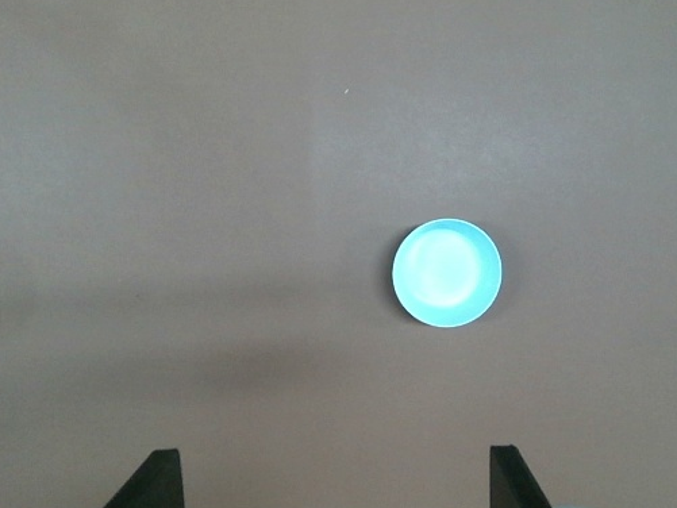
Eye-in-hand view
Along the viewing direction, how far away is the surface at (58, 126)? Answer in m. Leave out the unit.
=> 0.619
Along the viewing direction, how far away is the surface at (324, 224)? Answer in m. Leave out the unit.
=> 0.613
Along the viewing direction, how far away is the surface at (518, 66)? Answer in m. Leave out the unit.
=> 0.588
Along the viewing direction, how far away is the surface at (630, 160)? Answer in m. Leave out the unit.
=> 0.590
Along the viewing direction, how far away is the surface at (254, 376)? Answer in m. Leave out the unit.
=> 0.630
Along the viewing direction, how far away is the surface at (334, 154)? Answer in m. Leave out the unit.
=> 0.606
